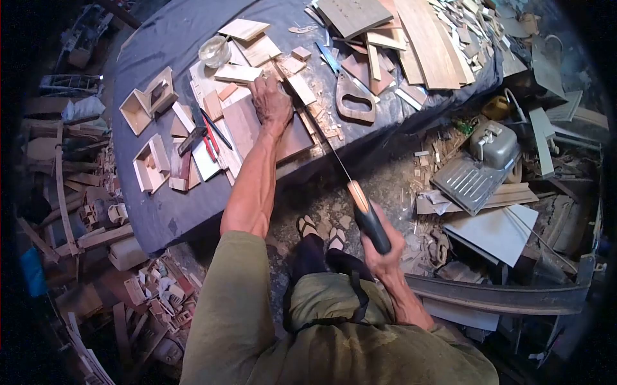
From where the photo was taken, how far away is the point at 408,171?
49.05 inches

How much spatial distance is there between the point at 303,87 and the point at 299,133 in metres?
0.113

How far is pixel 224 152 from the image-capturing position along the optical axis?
43.8 cm

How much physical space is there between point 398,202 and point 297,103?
1.066 metres

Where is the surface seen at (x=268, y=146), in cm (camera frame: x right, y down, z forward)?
(-8.3, -8.0, 33.8)

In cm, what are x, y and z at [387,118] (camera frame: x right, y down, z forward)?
(18.9, -19.1, 46.7)

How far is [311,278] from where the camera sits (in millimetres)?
564

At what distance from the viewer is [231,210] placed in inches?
9.89

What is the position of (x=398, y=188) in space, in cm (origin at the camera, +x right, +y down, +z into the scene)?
(56.3, -1.5, 125.7)

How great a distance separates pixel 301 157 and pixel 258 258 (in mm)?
303

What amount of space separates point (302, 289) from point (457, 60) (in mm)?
898

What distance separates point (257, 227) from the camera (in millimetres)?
265

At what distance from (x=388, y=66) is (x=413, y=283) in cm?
131.3

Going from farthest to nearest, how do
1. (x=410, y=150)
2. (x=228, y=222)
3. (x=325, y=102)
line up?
(x=410, y=150)
(x=325, y=102)
(x=228, y=222)

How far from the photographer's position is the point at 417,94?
457 mm

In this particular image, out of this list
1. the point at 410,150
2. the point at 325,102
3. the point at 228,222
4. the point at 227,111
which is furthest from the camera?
the point at 410,150

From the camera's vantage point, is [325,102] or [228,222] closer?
[228,222]

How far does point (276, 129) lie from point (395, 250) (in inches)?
12.15

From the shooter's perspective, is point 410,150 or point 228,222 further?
point 410,150

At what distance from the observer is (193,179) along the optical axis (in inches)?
18.00

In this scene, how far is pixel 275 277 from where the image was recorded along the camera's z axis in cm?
128.4

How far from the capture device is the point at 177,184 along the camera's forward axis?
1.449 ft

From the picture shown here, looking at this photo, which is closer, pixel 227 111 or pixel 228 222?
pixel 228 222
